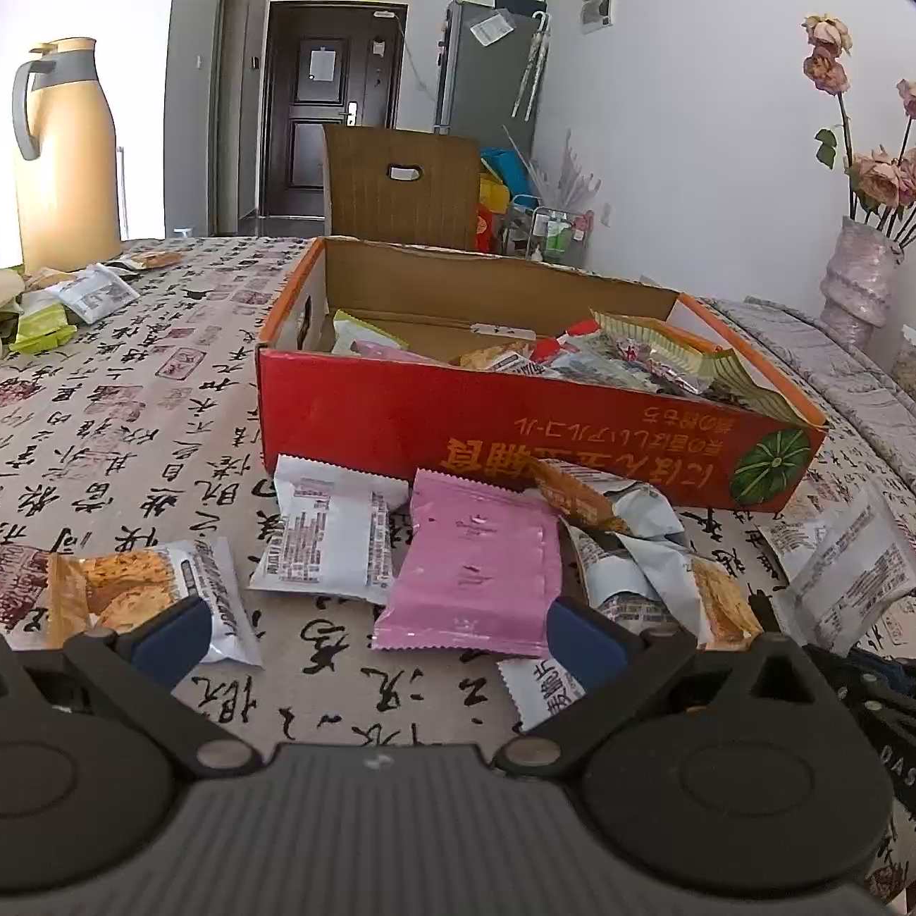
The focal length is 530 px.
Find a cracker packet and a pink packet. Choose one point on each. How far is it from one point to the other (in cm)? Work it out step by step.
Cracker packet: pixel (329, 545), depth ≈ 20.2 cm
Pink packet: pixel (478, 580), depth ≈ 18.5 cm
Offset in the image plane ≈ 5.6 cm
Depth offset = 20.2 − 18.5 = 1.7 cm
Total distance = √(offset in the image plane² + depth offset²) = √(5.6² + 1.7²) = 5.9 cm
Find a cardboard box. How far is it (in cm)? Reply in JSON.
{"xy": [364, 415], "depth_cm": 23.1}
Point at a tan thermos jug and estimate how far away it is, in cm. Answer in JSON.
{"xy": [63, 119], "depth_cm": 42.0}
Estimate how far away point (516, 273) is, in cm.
40.3
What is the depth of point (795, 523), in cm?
26.3
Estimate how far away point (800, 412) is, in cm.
25.1
